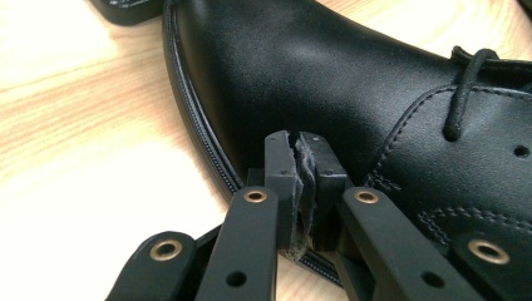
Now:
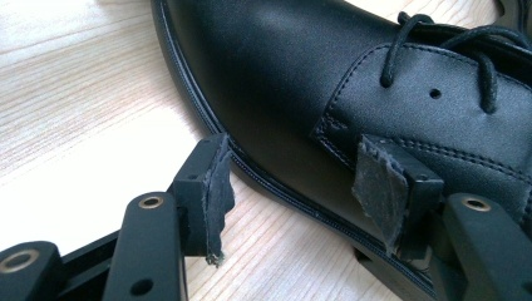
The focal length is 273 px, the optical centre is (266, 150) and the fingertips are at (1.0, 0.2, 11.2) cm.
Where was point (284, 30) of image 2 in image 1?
[315, 69]
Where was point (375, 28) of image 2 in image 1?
[429, 64]
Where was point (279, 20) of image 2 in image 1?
[311, 57]
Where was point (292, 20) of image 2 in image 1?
[327, 56]
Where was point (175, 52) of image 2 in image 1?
[187, 92]
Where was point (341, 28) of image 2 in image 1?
[388, 64]
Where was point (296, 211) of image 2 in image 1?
[324, 281]
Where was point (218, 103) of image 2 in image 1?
[237, 153]
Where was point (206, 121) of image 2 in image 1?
[221, 172]
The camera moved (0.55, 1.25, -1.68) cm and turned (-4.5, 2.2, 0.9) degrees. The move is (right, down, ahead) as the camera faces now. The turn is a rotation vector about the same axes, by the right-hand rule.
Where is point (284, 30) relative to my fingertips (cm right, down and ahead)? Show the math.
Match in image 1: (315, 69)
Lens distortion: small
Corrected for the turn = (315, 69) rotated by (4.5, -2.2, -0.9) degrees = (304, 45)
Shift in x = 304 - 284 = 20 px
Pixels from centre = 304 - 266 = 38 px
Depth = (focal length × move right - pixels from centre × move ahead) / shift = (273 × 0.55 - 38 × (-1.68)) / 20 = (150.15 - (-63.84)) / 20 = 213.99 / 20 = 10.7 cm
Right of the camera = (x - centre x) × depth / focal length = (284 - 266) × 10.7 / 273 = 0.7 cm
Down from the camera = (y - centre y) × depth / focal length = (30 - 150) × 10.7 / 273 = -4.7 cm
From the fingertips = (right, down, depth) - fingertips = (0.7, -4.7, 10.7) - (1.0, 0.2, 11.2) = (-0.3, -4.9, -0.5) cm
Between the fingers? no
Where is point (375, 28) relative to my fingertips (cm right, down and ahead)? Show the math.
Match in image 1: (429, 64)
Lens distortion: small
Corrected for the turn = (429, 64) rotated by (4.5, -2.2, -0.9) degrees = (418, 39)
Shift in x = 418 - 375 = 43 px
Pixels from centre = 418 - 266 = 152 px
Depth = (focal length × move right - pixels from centre × move ahead) / shift = (273 × 0.55 - 152 × (-1.68)) / 43 = (150.15 - (-255.36)) / 43 = 405.51 / 43 = 9.4 cm
Right of the camera = (x - centre x) × depth / focal length = (375 - 266) × 9.4 / 273 = 3.8 cm
Down from the camera = (y - centre y) × depth / focal length = (28 - 150) × 9.4 / 273 = -4.2 cm
From the fingertips = (right, down, depth) - fingertips = (3.8, -4.2, 9.4) - (1.0, 0.2, 11.2) = (2.8, -4.4, -1.8) cm
Between the fingers? no
